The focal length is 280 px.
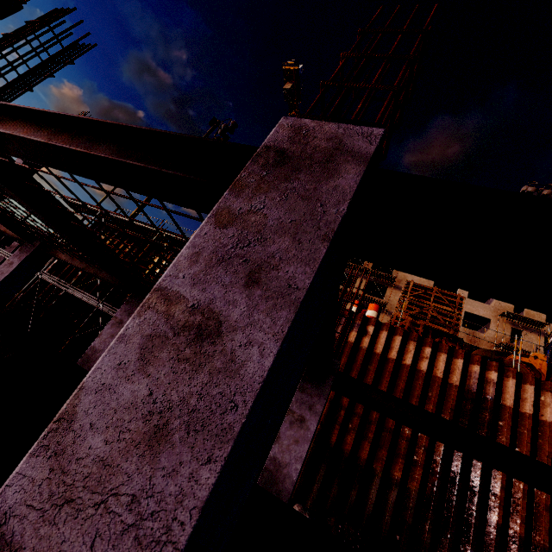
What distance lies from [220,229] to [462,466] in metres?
10.5

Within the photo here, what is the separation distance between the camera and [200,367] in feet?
3.11

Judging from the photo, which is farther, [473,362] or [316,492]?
[473,362]

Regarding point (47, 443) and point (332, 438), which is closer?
point (47, 443)

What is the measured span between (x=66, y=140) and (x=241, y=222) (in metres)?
2.33

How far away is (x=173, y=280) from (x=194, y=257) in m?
0.13

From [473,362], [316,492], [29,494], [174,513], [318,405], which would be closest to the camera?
[174,513]

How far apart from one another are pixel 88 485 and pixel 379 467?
31.9ft

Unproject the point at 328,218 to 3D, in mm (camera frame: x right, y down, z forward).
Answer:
(227, -250, 1201)

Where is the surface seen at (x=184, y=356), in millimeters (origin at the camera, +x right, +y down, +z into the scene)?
(-325, 286, 978)

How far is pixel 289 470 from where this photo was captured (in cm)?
488

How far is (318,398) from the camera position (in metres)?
5.41

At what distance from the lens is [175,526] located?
0.74 metres

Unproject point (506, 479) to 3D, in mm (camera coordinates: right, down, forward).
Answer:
(6439, 5693, 7703)

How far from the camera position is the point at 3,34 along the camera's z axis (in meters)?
3.84

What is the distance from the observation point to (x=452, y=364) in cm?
948

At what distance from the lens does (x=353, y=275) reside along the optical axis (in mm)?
38625

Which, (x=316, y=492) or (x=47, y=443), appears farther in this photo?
(x=316, y=492)

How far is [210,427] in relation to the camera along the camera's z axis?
33.4 inches

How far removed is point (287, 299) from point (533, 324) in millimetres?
42135

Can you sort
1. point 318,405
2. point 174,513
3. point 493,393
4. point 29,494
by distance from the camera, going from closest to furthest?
point 174,513, point 29,494, point 318,405, point 493,393

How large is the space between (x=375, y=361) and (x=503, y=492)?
4536mm

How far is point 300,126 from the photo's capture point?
1.58 meters
